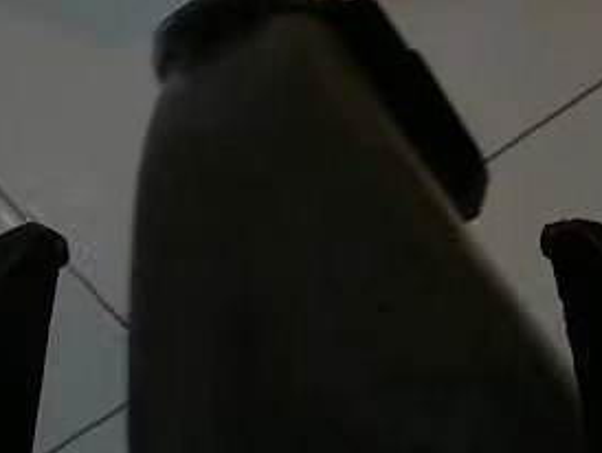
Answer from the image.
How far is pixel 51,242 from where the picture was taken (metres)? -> 0.110 metres
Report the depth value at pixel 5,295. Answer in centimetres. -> 9.0 centimetres
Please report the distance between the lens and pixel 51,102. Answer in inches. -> 24.8 inches
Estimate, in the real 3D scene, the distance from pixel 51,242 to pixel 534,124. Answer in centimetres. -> 57.7 centimetres
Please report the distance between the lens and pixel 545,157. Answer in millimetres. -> 663 millimetres
